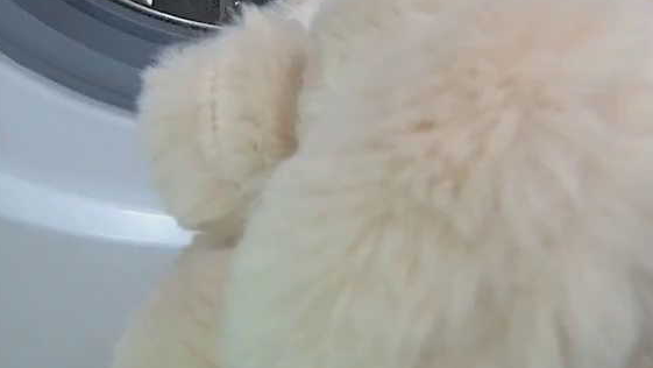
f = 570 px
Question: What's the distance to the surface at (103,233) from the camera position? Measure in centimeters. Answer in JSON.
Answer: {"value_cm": 34.9}

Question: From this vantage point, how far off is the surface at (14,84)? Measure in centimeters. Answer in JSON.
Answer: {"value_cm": 29.9}

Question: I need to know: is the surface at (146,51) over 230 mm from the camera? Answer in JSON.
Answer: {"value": true}

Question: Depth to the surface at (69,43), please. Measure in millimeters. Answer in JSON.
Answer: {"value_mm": 287}

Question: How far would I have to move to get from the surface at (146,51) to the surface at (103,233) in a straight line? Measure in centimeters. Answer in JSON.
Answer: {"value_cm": 10.8}

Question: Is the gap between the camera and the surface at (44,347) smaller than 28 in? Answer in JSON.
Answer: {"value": true}

